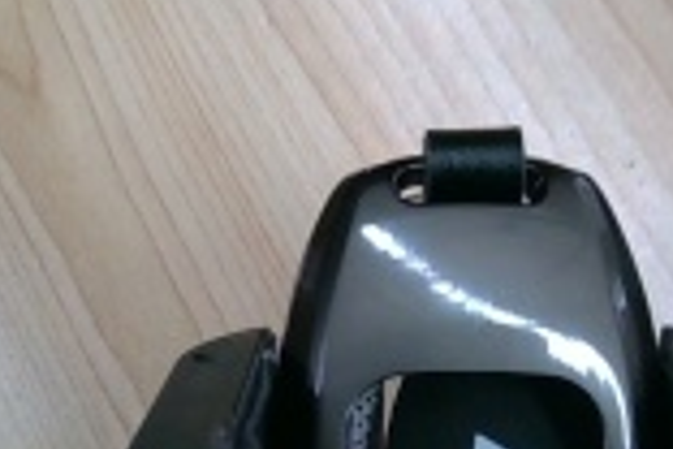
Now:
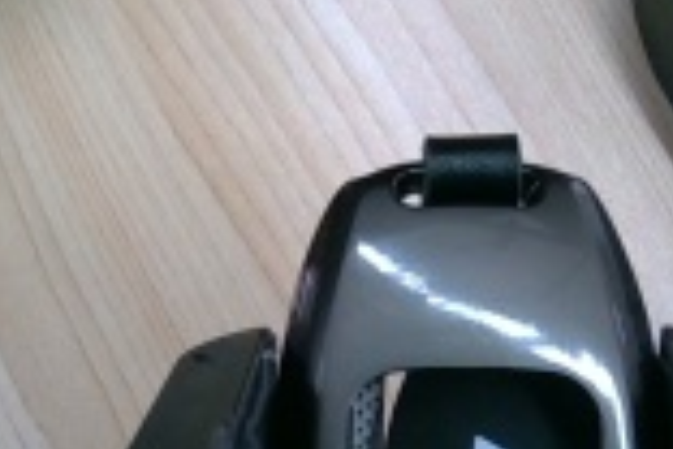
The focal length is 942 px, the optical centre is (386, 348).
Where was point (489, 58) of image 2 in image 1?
out of view
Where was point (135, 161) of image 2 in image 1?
[223, 49]
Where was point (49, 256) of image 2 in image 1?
[124, 157]
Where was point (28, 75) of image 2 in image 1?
out of view
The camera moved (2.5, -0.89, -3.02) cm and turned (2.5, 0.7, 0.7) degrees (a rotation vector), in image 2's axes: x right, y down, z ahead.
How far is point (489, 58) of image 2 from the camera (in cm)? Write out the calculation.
Same point in image 1: out of view, so can't triangulate
Depth ~ 24.1 cm
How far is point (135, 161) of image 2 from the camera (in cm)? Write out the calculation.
Same point in image 1: (223, 49)
Lens distortion: small
With the camera's turn undone = (223, 49) rotated by (-2.5, -0.7, -0.7) degrees = (210, 95)
Shift in x = 210 - 135 = 75 px
Pixels from centre = 210 - 386 = -176 px
Depth = (focal length * move right - pixels from centre * move ahead) / shift = (942 * 2.5 - (-176) * (-3.02)) / 75 = (2355 - 531.52) / 75 = 1823.48 / 75 = 24.3 cm
